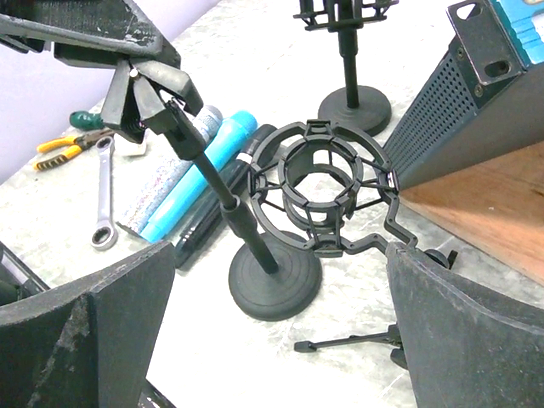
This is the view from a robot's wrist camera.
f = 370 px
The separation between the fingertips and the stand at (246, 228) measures 162 mm.
